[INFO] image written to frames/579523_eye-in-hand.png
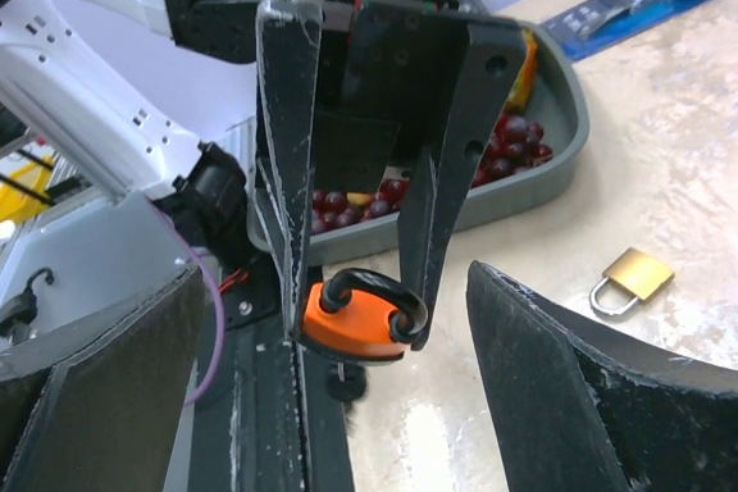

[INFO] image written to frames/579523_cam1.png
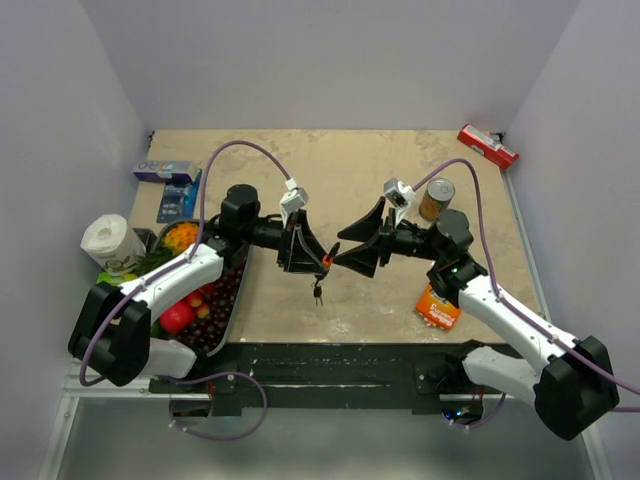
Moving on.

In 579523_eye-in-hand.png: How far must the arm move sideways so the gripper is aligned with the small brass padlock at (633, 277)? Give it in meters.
right: 0.222 m
